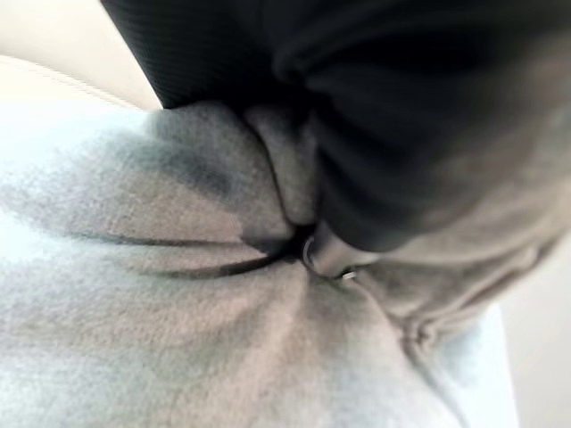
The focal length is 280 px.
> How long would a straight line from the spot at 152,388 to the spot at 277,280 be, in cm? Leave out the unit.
4.9
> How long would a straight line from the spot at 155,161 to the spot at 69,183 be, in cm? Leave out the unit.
3.0
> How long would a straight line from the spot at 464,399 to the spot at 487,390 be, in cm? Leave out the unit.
1.0
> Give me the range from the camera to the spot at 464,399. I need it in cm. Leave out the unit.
10.0
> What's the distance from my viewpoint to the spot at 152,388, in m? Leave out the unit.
0.081
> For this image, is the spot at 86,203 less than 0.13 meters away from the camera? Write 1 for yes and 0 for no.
1
